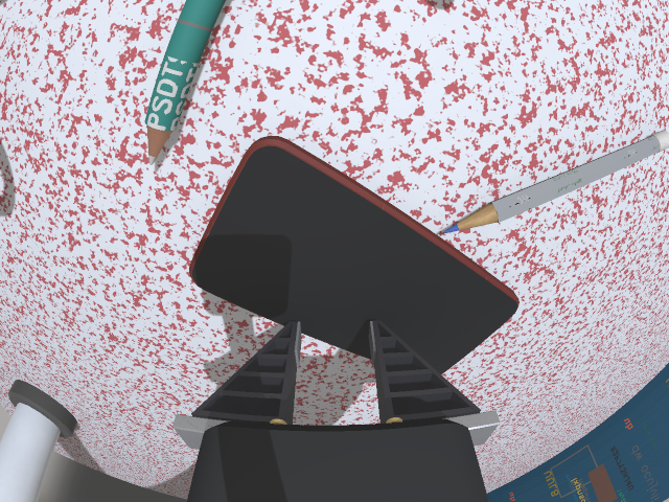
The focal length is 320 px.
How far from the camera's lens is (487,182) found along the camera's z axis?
4.70 inches

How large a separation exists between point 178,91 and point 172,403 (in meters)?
0.21

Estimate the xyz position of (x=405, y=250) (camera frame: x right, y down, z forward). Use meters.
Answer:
(0.028, 0.000, 0.126)

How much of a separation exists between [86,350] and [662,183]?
0.39 metres

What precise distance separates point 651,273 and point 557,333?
0.10m

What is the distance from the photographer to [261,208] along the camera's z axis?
0.367 ft

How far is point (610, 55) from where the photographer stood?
0.09 metres

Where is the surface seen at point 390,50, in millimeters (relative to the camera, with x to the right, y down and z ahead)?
(19, -66, 91)

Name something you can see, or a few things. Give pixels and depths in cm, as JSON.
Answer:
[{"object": "phone", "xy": [342, 260], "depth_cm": 12.7}, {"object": "marker", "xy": [179, 70], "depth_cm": 8.0}, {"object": "pencil", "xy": [563, 183], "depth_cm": 11.0}]

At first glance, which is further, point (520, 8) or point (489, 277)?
point (489, 277)

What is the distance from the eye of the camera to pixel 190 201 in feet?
0.38

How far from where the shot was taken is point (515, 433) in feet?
0.95

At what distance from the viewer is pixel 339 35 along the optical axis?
0.09m

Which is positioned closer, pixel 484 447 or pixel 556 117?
pixel 556 117

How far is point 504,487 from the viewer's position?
1.607 feet

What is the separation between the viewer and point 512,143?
0.11 meters

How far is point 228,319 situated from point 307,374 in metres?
0.06
